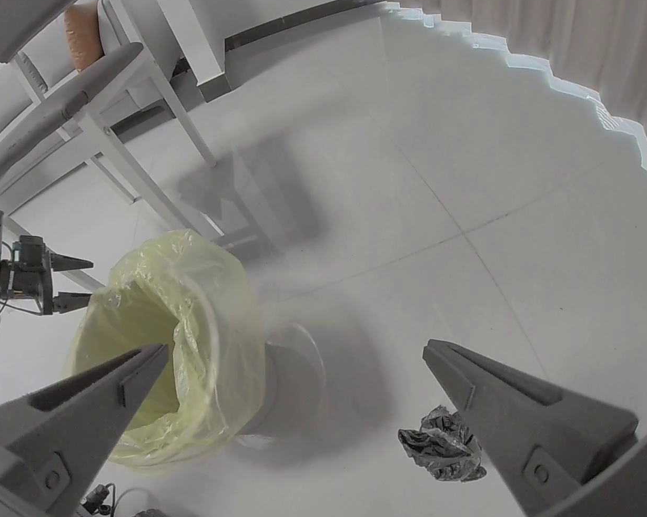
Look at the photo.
Prompt: what depth is point [477, 150] at
Use centimetres.
Response: 59.1

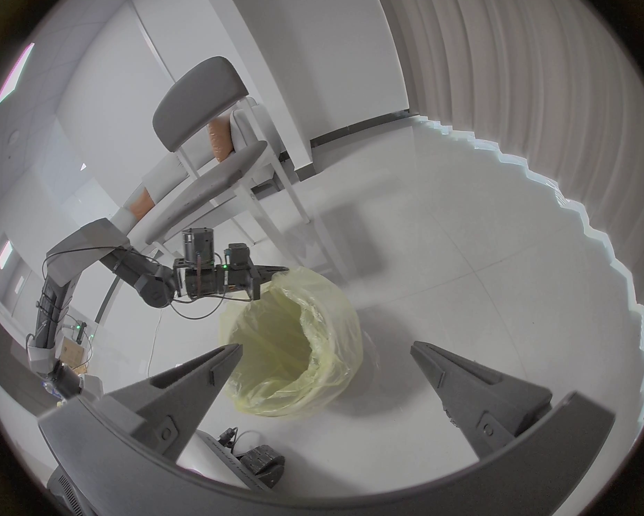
Prompt: what depth is point [374, 163] at
Use centimetres.
Response: 103.4

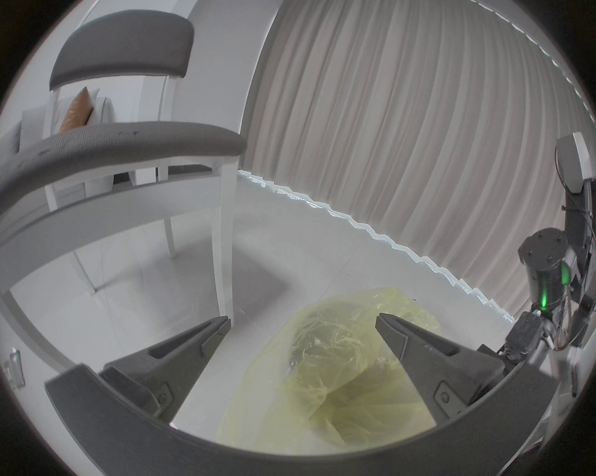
Prompt: what depth is point [287, 213] at
Use centimetres.
Response: 114.4

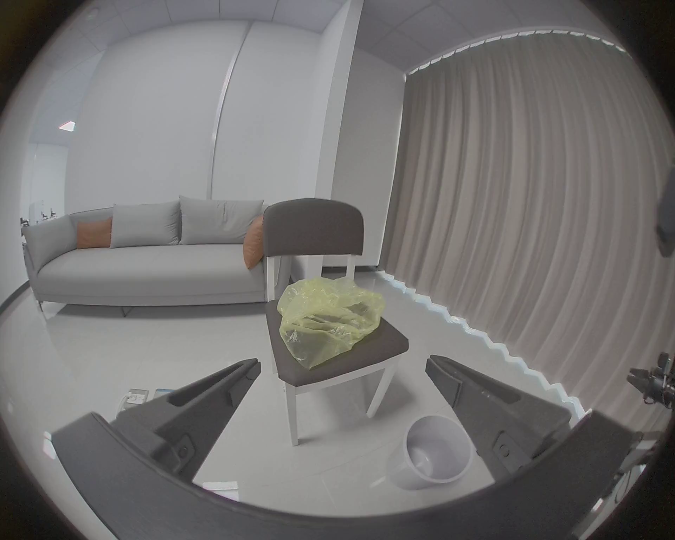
Prompt: what depth is point [299, 186] at
Use centimetres.
Response: 138.3

